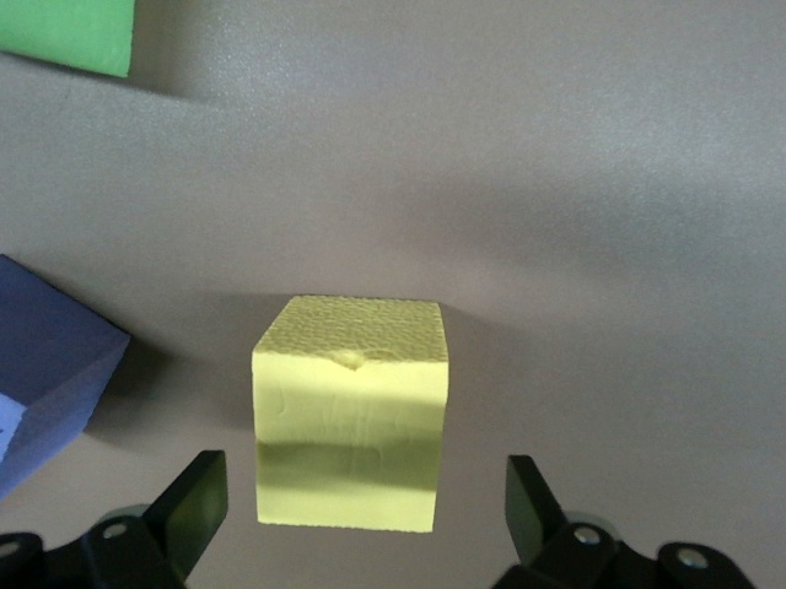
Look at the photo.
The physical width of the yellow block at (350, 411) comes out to 2.3 in.
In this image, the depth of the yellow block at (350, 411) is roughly 5.7 in.
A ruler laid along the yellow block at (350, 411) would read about 3.2 in.
